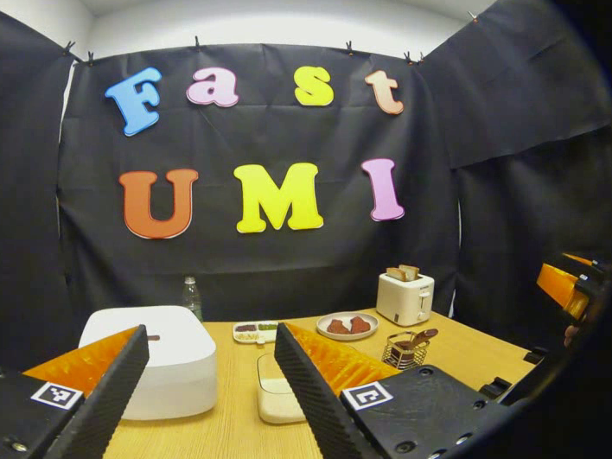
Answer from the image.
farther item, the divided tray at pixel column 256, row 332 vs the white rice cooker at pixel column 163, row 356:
The divided tray
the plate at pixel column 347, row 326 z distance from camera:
0.853 meters
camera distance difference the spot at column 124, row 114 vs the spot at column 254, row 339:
0.132 meters
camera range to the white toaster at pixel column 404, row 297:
0.810 meters
